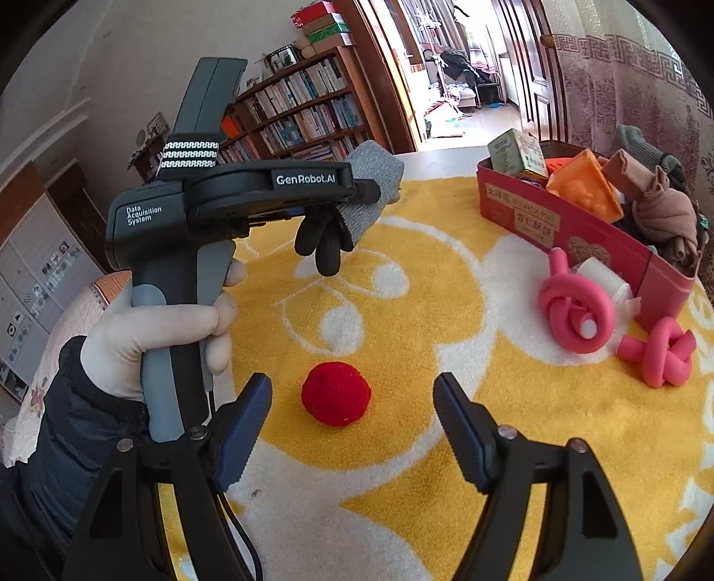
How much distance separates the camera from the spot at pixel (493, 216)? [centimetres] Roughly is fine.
Measured from the camera, the spot at pixel (493, 216) is 25 centimetres away.
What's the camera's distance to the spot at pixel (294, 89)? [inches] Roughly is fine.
The camera is separated from the spot at pixel (294, 89) by 49 inches.
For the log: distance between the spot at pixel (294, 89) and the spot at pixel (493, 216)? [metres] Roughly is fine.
As the crow flies, the spot at pixel (294, 89) to the spot at pixel (493, 216) is 1.64 metres.
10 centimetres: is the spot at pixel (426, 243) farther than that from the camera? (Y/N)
Y.
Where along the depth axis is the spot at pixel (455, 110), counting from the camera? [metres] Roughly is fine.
Along the camera's viewing axis, the spot at pixel (455, 110) is 2.45 metres out.
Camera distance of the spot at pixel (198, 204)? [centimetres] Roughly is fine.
In this image, the depth of the spot at pixel (198, 204) is roughly 9 centimetres.
